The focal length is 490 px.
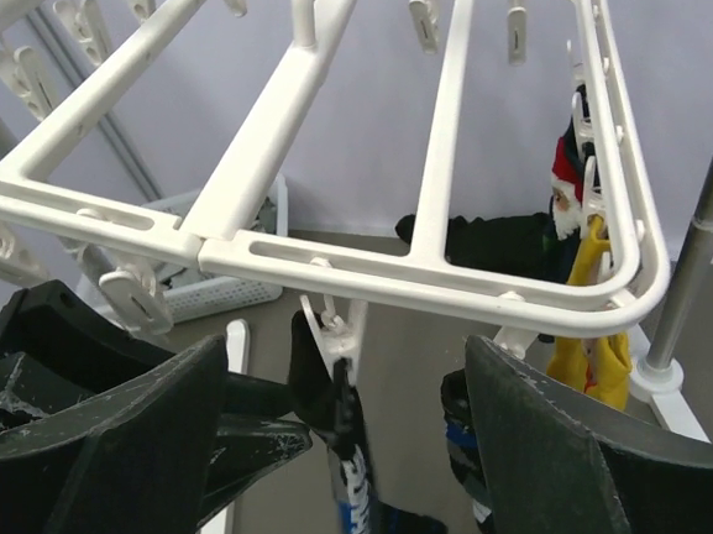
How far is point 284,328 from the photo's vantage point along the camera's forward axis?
2.460 feet

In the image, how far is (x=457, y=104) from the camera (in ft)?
0.852

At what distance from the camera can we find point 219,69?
774 millimetres

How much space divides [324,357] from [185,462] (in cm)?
11.1

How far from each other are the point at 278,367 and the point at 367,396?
0.145 m

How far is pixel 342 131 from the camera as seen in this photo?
2.515ft

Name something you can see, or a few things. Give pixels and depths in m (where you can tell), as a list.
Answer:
- white clip (347, 331): 0.214 m
- black-navy sock (361, 475)
- yellow sock (581, 351): 0.268 m

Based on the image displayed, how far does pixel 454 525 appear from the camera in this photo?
1.636 ft

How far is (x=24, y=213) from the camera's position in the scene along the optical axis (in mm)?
196

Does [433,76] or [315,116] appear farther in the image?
[315,116]

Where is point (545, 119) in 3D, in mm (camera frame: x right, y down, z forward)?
(249, -194, 638)

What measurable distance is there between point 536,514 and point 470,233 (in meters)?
0.685

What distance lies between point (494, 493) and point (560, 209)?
288 millimetres

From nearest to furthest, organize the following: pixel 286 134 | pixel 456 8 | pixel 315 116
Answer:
pixel 286 134
pixel 456 8
pixel 315 116

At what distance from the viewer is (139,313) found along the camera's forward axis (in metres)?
0.231

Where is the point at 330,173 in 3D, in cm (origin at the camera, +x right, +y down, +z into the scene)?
(-4.4, -15.9, 83.5)

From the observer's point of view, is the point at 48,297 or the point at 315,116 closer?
the point at 48,297

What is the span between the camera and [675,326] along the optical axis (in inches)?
18.37
